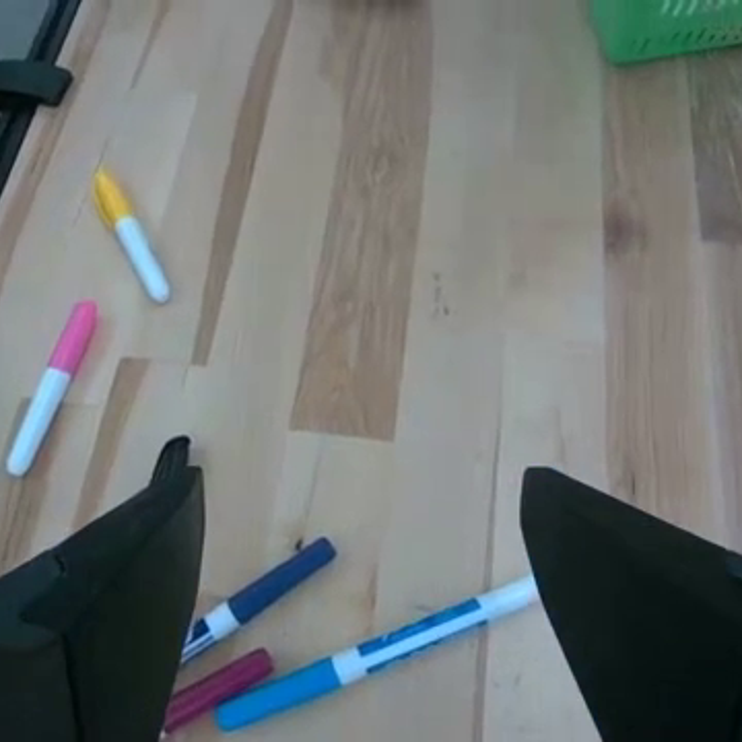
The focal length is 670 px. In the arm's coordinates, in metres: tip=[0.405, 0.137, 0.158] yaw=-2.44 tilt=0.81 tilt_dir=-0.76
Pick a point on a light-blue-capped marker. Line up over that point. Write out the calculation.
Light-blue-capped marker: at (330, 672)
Spot straight below the gripper: (371, 604)
Error right in the picture ~ -0.016 m
Error up in the picture ~ -0.025 m
Picture right, in the arm's axes = (cos(yaw), sin(yaw)) = (cos(-2.44), sin(-2.44)) = (-0.764, -0.645)
Picture up, in the arm's axes = (-sin(yaw), cos(yaw)) = (0.645, -0.764)
Move = error right * picture right + error up * picture up = -0.016 * (-0.764, -0.645) + (-0.025) * (0.645, -0.764) = (-0.004, 0.029) m
Target = tip + move = (0.405, 0.137) + (-0.004, 0.029) = (0.401, 0.166) m
Distance to move = sqrt((-0.004)**2 + 0.029**2) = 0.029 m
Lined up before the move (within 0.02 m)? 0.029 >= 0.02, so no
